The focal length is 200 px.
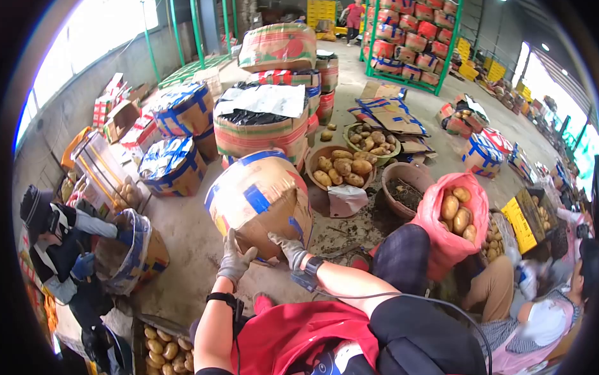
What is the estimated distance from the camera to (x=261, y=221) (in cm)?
57.7

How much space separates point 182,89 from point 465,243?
1804mm

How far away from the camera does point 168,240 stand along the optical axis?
987 millimetres

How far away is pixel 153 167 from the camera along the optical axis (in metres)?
1.027

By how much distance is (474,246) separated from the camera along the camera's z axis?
42.2cm

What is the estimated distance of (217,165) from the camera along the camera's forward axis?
1.252 meters

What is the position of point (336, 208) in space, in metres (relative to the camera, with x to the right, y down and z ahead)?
(0.202, 0.112, 1.054)

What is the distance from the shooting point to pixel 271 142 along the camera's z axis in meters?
0.789

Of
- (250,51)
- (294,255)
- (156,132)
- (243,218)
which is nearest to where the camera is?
(294,255)

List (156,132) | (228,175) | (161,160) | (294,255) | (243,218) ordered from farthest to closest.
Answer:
(156,132) → (161,160) → (228,175) → (243,218) → (294,255)

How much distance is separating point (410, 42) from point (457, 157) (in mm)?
1863

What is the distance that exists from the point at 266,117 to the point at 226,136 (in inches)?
8.92

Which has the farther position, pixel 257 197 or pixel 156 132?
pixel 156 132

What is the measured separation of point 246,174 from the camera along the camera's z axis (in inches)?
26.65

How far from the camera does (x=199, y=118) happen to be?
1111 mm

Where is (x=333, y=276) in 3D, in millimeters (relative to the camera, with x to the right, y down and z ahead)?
(82, 216, 437)

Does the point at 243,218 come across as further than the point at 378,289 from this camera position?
Yes

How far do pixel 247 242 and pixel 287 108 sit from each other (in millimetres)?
552

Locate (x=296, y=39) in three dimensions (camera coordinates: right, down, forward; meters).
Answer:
(-0.032, -0.834, 0.875)

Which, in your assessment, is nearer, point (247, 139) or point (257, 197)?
point (257, 197)

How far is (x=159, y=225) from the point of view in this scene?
1047 millimetres

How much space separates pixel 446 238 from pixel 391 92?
179.8 centimetres

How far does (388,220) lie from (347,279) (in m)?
0.720
